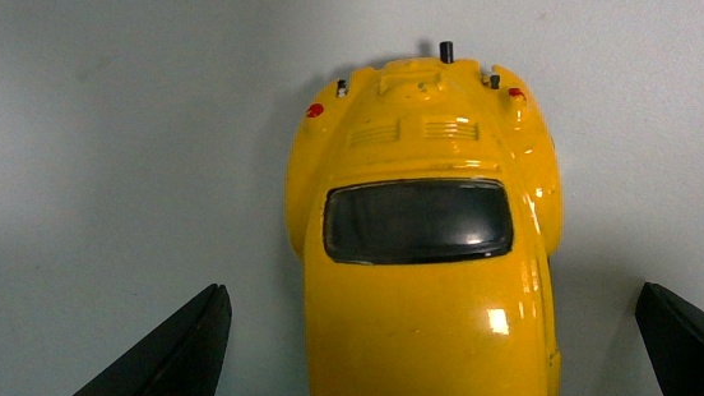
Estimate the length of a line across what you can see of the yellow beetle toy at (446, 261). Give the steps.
Physical span ≈ 3.7 cm
Endpoints: (301, 261), (549, 261)
Span in the image = 549 - 301 = 248 px
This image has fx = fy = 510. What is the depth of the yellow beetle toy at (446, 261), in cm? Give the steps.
Distance = focal length · physical span / span in the image = 510 · 3.7 / 248 = 7.6 cm
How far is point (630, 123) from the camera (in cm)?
9.6
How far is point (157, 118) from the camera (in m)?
0.11
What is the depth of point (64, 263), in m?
0.12
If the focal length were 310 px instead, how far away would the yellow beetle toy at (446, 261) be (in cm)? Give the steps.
Distance = focal length · physical span / span in the image = 310 · 3.7 / 248 = 4.6 cm
